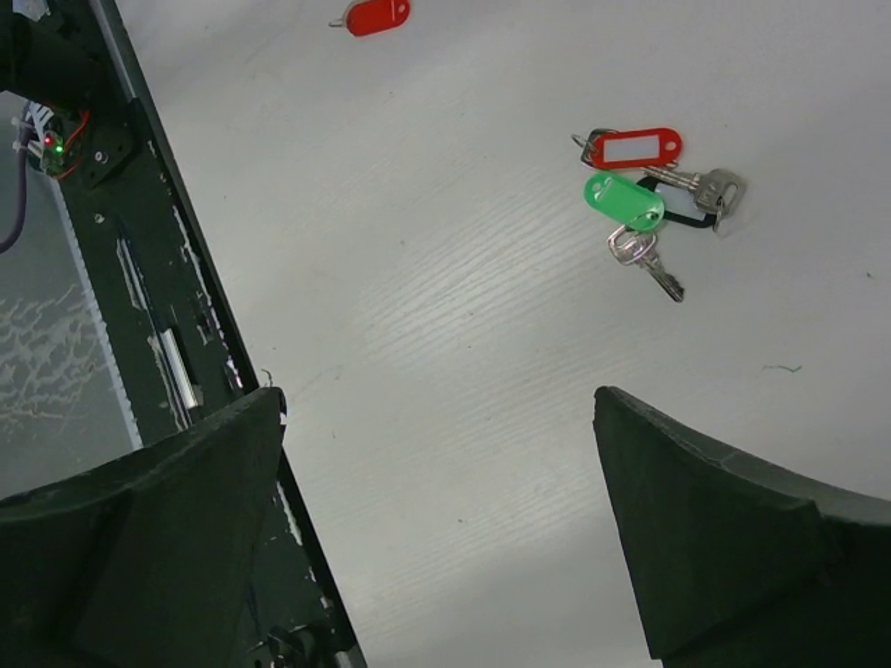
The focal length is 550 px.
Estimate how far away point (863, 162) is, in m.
0.266
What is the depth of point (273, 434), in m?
0.138
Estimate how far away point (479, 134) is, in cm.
34.7
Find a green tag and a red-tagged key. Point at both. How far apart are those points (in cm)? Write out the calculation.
Green tag: pixel (614, 195), depth ≈ 30.7 cm
Red-tagged key: pixel (655, 146), depth ≈ 30.2 cm
Difference across the image ≈ 3.4 cm
Depth difference = 30.7 − 30.2 = 0.5 cm
Distance = √(difference across the image² + depth difference²) = √(3.4² + 0.5²) = 3.4 cm
